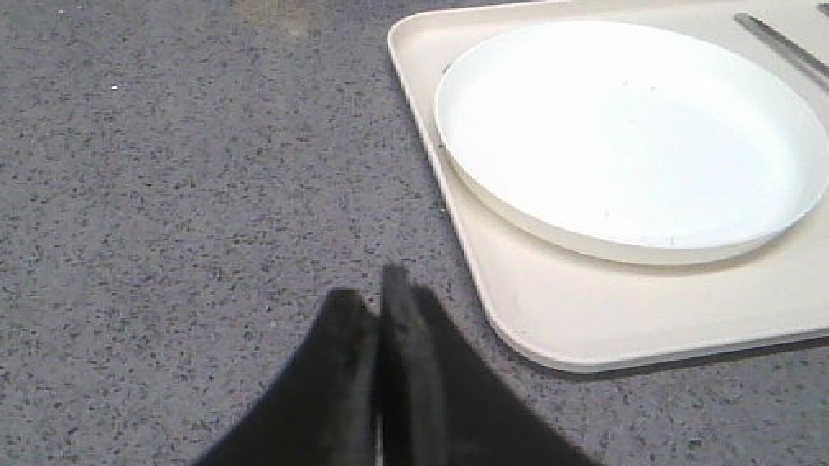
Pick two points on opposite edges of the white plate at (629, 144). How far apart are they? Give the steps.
Physical size ~ 18.2 cm
Opposite edges: (436, 100), (826, 187)
Apparent size = sqrt((826 - 436)**2 + (187 - 100)**2) = 400 px
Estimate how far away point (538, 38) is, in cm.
46.8
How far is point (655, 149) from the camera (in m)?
0.401
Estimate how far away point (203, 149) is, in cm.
40.6
